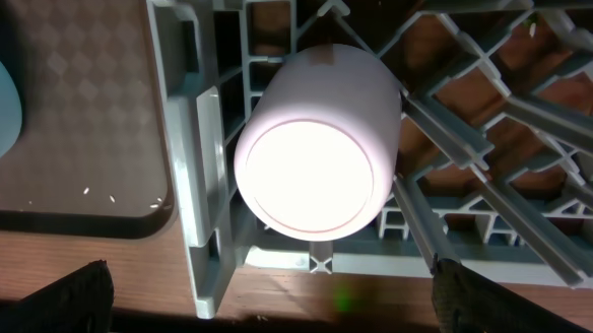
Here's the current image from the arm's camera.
Determine how far the end effector tips are from the white cup near 319,143.
(1) 4.9 centimetres (2) 10.4 centimetres
(1) 4.9 centimetres
